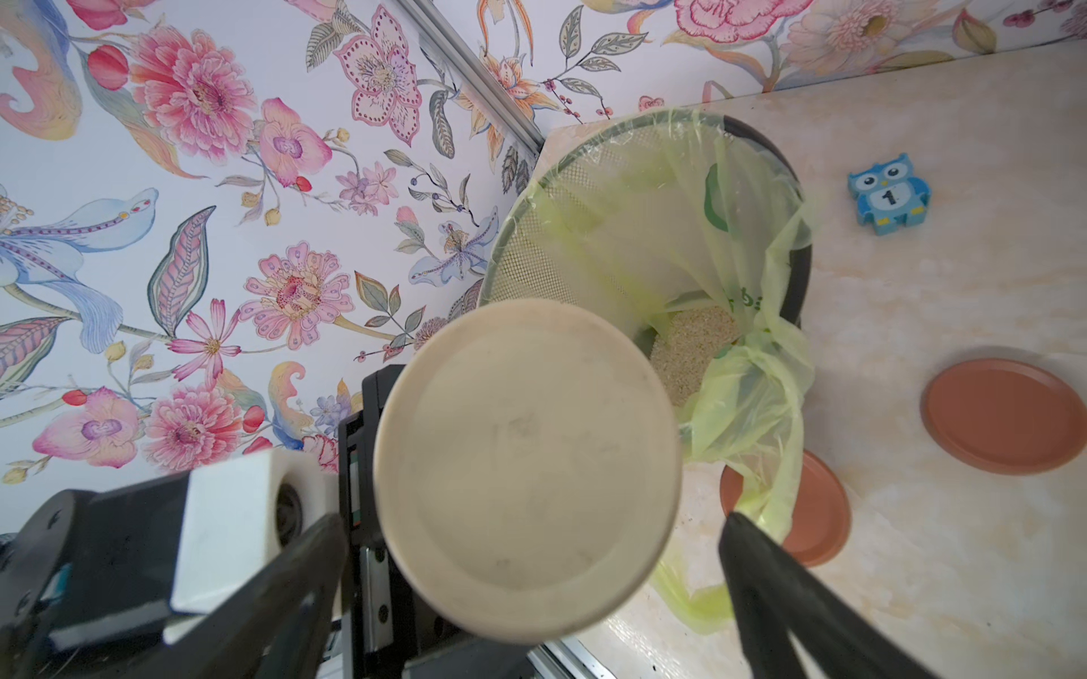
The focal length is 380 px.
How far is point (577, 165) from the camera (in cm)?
31.4
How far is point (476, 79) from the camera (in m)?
0.703
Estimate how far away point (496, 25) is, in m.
0.596
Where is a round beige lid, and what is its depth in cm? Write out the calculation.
Location: (526, 454)
Edge pixels: (388, 542), (667, 397)
Size in the image = √((667 - 388)² + (542 - 397)²) = 314 px
Actual size ≈ 7.8 cm
Distance from the camera = focal length × actual size / size in the image = 380 × 7.8 / 314 = 9.4 cm
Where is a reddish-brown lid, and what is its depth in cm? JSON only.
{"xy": [817, 538], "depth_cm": 26.5}
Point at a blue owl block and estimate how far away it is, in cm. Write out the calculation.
Location: (889, 192)
Edge pixels: (877, 164), (901, 224)
Size in the image = √((901 - 877)² + (224 - 164)²) = 65 px
Actual size ≈ 6.6 cm
Distance from the camera = focal length × actual size / size in the image = 380 × 6.6 / 65 = 38.6 cm
